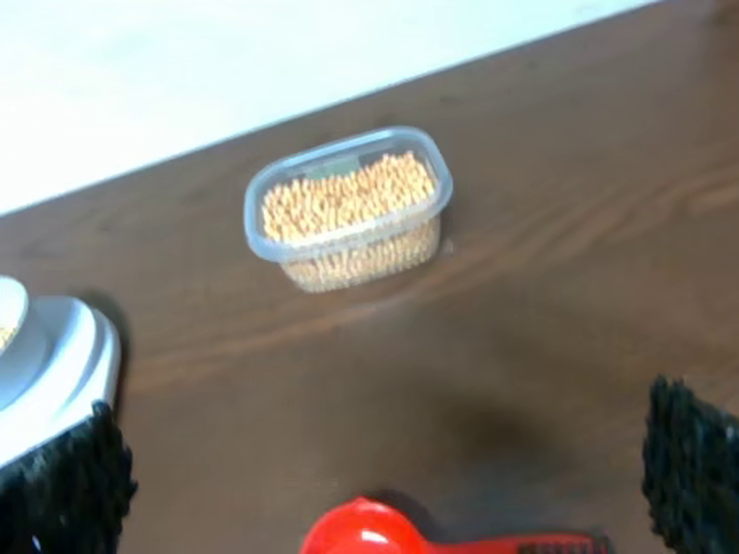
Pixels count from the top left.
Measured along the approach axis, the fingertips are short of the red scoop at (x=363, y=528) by 11.7 cm.
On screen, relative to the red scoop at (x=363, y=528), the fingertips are higher.
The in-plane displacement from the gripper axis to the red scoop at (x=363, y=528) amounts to 0.4 cm left and 16.9 cm down.
